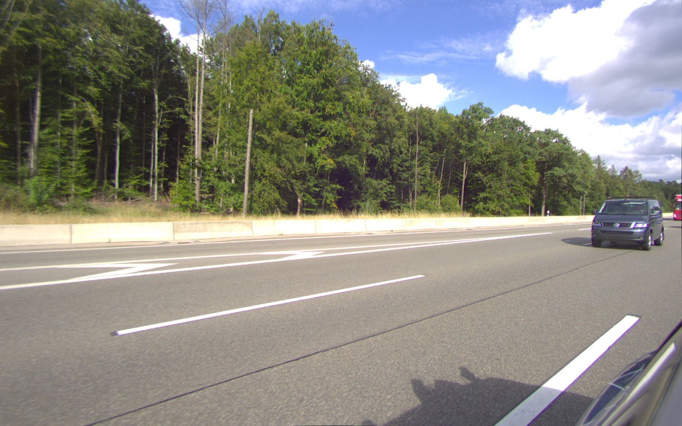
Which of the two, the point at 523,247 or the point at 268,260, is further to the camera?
the point at 523,247

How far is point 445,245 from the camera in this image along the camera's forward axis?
14.2 meters

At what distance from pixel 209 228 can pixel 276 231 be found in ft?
10.6

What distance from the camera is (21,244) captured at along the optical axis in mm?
12434

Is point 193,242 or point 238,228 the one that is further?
point 238,228

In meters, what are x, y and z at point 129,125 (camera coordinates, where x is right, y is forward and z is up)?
(-30.14, 51.42, 11.78)

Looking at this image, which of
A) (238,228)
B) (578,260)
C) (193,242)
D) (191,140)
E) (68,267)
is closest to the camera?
(68,267)

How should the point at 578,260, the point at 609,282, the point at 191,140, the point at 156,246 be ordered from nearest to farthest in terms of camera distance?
1. the point at 609,282
2. the point at 578,260
3. the point at 156,246
4. the point at 191,140

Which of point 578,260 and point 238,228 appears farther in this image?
point 238,228

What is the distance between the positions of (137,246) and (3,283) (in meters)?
6.45

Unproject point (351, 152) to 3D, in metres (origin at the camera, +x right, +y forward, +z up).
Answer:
(2.17, 52.48, 8.16)

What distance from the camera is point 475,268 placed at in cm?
868

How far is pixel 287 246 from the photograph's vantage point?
43.5 feet

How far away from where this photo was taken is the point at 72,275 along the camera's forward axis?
289 inches

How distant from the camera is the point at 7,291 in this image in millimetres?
6015

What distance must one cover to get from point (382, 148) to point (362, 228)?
135 feet

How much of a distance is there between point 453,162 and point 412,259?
2931 inches

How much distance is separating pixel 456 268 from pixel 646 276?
13.7 ft

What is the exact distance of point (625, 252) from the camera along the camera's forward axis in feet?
40.6

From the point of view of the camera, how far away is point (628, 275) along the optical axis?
26.7ft

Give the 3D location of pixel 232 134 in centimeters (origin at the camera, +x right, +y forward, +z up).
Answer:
(-1069, 3633, 741)

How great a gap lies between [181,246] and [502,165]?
7680 centimetres

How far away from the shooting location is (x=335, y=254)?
37.2 feet
